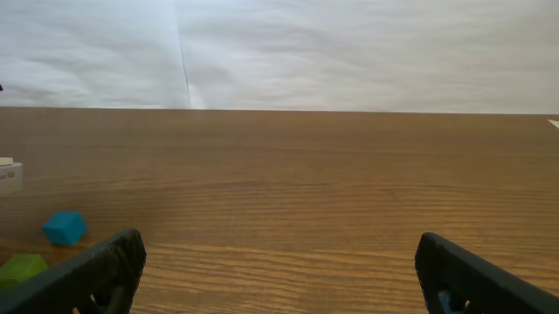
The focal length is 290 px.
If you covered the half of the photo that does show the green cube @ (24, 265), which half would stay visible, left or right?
Right
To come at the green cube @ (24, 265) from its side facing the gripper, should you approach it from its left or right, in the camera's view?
Right
